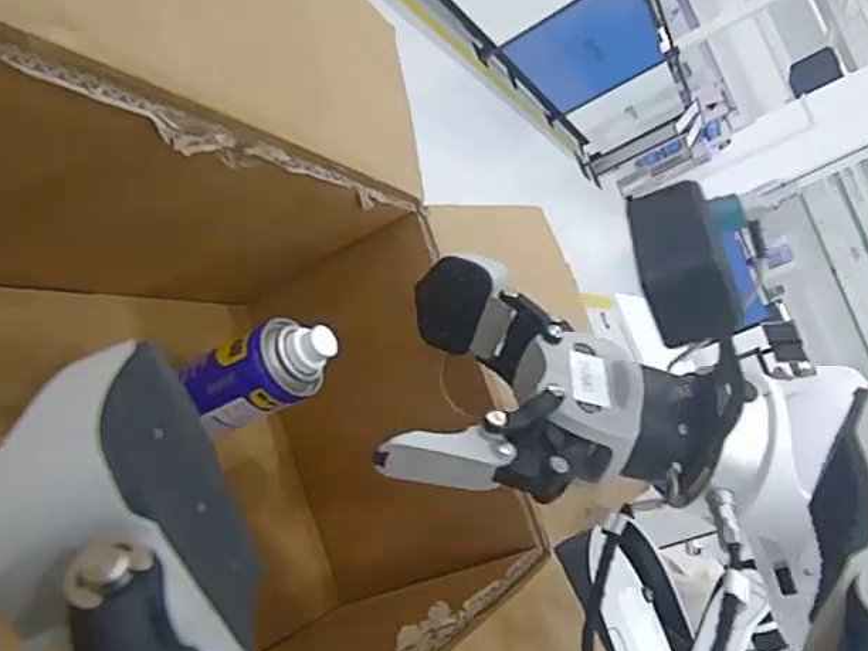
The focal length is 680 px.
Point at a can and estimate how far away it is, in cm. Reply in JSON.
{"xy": [256, 370], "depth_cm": 34.3}
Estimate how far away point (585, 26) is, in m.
3.998
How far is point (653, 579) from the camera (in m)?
2.159
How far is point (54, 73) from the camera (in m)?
0.212
